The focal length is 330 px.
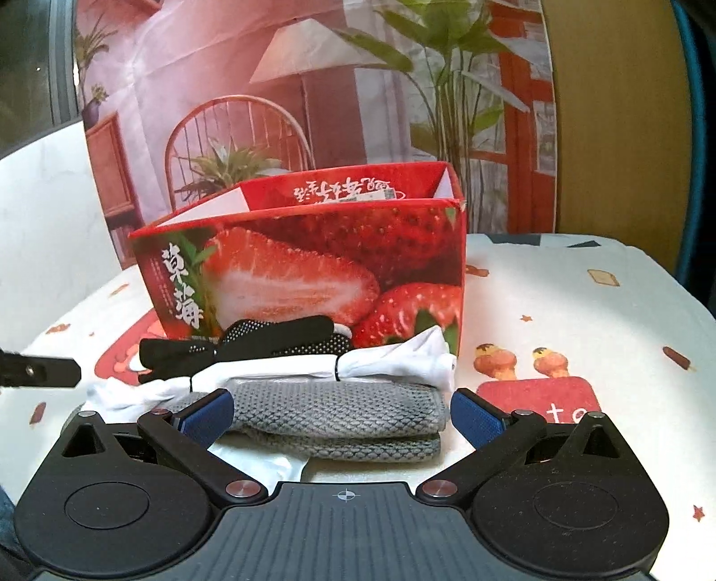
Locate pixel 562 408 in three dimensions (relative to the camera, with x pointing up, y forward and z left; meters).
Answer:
(-0.069, 0.194, -0.154)

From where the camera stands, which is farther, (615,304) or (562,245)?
(562,245)

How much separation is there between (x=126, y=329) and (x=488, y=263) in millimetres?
494

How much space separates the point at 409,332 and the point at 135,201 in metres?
0.925

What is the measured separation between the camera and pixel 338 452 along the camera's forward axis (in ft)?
0.600

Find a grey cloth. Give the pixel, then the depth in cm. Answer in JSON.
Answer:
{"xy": [340, 418], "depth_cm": 18.4}

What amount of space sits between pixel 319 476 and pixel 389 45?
0.694 metres

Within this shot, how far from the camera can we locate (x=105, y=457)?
0.184 feet

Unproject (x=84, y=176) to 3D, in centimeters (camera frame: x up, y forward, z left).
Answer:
(50.0, 88.3, 95.9)

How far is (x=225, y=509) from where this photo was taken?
0.168 feet

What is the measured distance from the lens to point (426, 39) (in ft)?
1.534

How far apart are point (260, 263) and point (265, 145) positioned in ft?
1.740

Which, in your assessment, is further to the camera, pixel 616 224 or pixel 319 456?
pixel 616 224

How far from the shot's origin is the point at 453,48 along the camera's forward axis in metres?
0.464

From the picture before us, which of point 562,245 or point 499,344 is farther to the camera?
point 562,245

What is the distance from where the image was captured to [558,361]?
0.235m

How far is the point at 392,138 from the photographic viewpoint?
1.967ft

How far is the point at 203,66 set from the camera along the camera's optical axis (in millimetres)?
571
